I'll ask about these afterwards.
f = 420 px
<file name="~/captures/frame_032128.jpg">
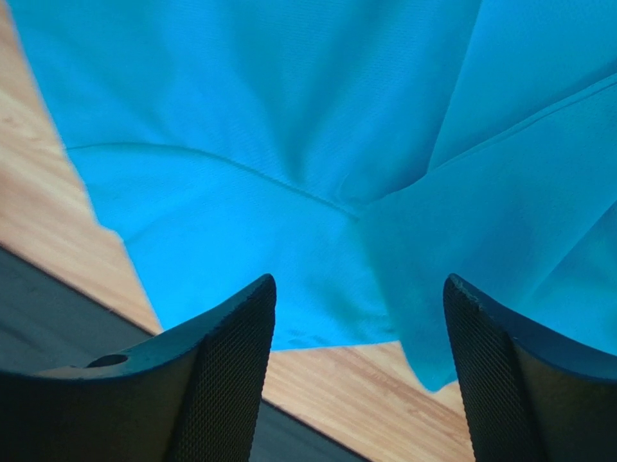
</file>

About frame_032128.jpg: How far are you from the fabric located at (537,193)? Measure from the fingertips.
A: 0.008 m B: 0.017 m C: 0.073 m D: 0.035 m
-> C
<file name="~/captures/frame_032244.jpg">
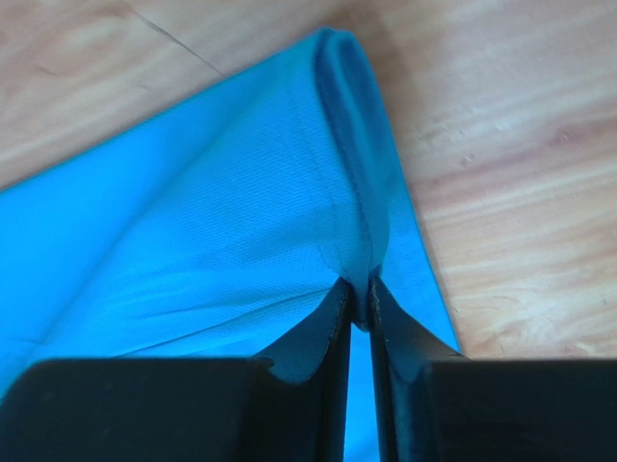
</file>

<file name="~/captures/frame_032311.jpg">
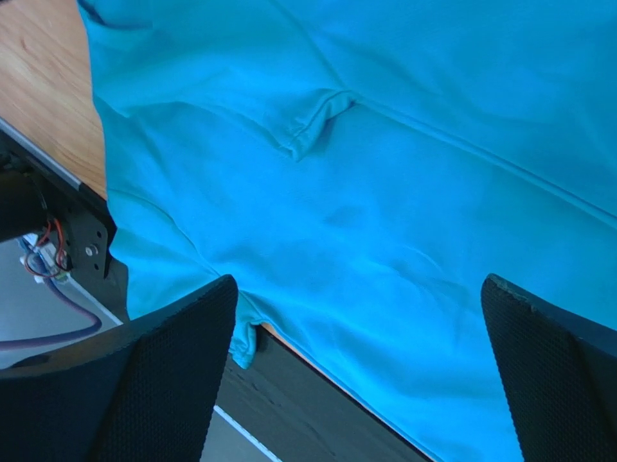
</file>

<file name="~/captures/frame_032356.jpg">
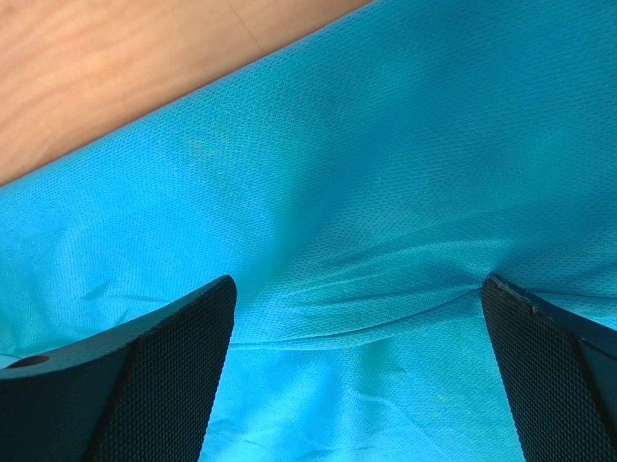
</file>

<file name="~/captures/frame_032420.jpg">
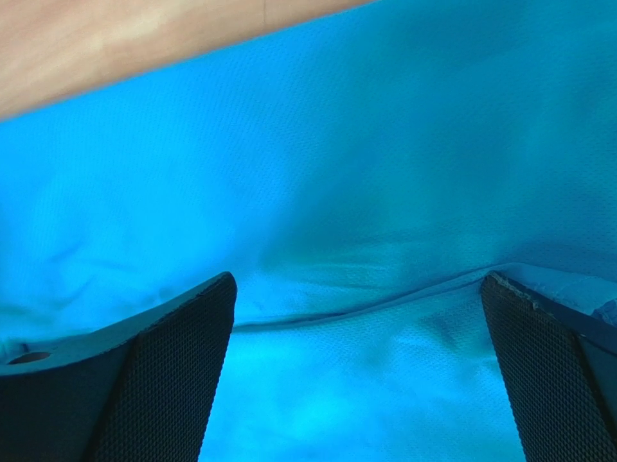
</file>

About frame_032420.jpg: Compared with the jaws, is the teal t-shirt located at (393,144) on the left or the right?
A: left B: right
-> B
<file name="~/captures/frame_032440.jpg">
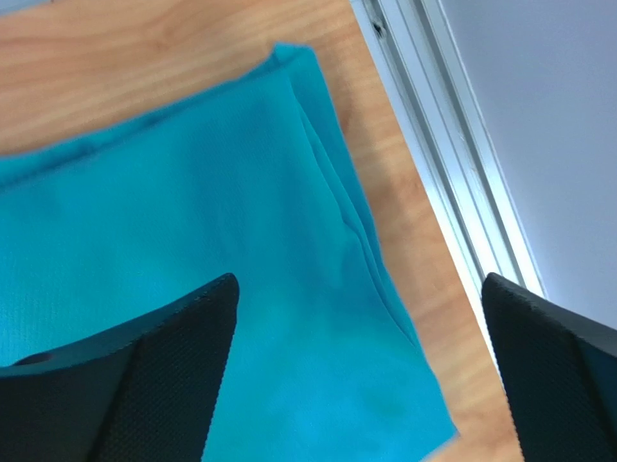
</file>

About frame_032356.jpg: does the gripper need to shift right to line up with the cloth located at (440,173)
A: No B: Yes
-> B
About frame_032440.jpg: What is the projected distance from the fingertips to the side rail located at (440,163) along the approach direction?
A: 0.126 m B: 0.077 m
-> B
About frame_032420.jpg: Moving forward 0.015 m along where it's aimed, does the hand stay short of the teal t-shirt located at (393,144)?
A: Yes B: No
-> A
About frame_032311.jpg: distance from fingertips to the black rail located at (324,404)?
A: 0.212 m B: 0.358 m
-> A
